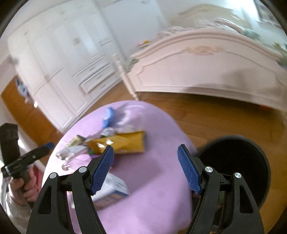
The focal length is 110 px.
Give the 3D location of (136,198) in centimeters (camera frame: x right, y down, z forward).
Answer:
(-1.4, 14.1, 16.3)

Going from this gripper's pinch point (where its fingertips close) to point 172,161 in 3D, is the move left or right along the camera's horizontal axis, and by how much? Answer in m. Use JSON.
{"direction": "right", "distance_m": 0.052}

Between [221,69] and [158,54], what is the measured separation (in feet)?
1.796

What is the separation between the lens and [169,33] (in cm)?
115.8

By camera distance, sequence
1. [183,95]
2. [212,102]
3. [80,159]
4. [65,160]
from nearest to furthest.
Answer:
[65,160] → [80,159] → [212,102] → [183,95]

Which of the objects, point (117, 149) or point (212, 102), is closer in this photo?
point (117, 149)

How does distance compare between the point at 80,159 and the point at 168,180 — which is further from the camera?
the point at 80,159

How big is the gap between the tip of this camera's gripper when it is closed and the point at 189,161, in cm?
6.1

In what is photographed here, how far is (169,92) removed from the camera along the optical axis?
1.371 m

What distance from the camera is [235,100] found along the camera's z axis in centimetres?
84.4

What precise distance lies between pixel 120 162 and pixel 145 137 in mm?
82

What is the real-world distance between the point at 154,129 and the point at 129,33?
2.857 metres

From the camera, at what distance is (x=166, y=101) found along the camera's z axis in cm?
126.8

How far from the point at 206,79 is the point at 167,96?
611 millimetres

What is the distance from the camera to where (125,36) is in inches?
84.91

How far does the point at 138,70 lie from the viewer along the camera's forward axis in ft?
3.690

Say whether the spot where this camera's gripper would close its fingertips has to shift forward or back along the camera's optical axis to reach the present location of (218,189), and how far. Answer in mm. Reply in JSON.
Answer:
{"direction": "back", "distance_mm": 81}

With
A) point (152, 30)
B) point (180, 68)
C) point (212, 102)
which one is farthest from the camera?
point (152, 30)

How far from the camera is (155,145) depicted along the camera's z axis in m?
0.230

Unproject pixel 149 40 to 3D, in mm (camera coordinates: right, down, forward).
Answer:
(126, -1871, 2121)

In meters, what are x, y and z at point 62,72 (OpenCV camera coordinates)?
(-1.508, -0.887, 1.505)

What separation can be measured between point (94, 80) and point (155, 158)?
2.294 m

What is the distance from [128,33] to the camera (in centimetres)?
211.9

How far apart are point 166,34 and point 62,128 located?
7.782 feet

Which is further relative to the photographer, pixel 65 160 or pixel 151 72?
pixel 151 72

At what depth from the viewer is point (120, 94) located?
6.352 feet

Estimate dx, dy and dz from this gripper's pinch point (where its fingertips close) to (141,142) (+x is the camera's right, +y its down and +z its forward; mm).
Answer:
(-6, 10, 101)
